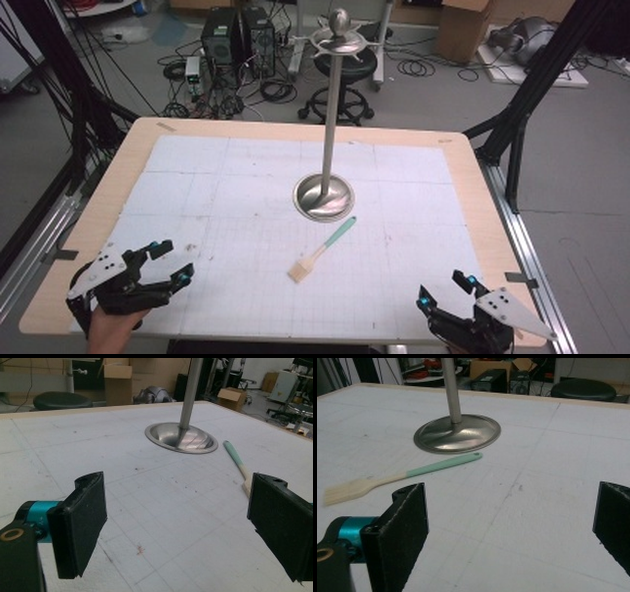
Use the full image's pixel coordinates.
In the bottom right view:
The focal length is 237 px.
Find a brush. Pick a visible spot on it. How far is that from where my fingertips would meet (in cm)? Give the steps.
Where the fingertips would meet: pixel (505, 505), depth ≈ 11.2 cm
Brush: pixel (403, 476), depth ≈ 30.7 cm
Forward = object depth - fingertip depth = 30.7 - 11.2 = 19.5 cm
Right of the fingertips ≈ -11.7 cm
Down from the fingertips ≈ -2.4 cm
Distance = sqrt(forward^2 + right^2 + down^2) = sqrt(19.5^2 + (-11.7)^2 + (-2.4)^2) = 22.9 cm
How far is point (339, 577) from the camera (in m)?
0.052
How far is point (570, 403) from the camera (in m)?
0.471
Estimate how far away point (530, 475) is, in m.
0.291
